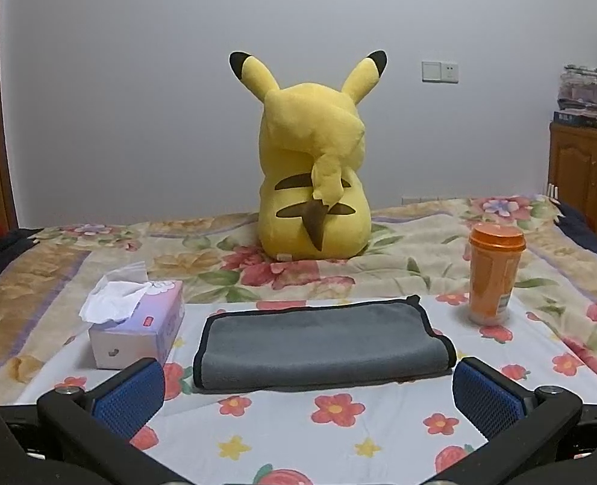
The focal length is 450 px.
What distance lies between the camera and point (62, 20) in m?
1.482

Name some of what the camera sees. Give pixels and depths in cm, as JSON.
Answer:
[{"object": "grey towel", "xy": [323, 344], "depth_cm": 51.1}]

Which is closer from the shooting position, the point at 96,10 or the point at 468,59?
the point at 96,10

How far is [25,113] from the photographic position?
1553mm

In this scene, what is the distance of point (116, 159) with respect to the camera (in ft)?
5.397

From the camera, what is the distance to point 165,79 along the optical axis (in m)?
1.589

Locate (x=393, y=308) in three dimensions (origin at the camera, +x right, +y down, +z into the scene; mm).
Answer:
(130, 89, 598)

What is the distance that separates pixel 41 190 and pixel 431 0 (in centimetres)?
179.5

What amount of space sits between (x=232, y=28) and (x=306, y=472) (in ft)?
5.303

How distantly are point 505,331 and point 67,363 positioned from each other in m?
0.567

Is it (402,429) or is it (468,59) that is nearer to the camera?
(402,429)

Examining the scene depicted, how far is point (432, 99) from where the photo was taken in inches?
67.02

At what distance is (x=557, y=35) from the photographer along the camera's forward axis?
1.635 meters

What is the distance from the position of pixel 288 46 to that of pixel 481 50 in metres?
0.810

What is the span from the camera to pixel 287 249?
842 mm

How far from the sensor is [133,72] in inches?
61.74

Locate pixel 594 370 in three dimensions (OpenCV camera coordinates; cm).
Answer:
(36.0, 15.4, 44.0)
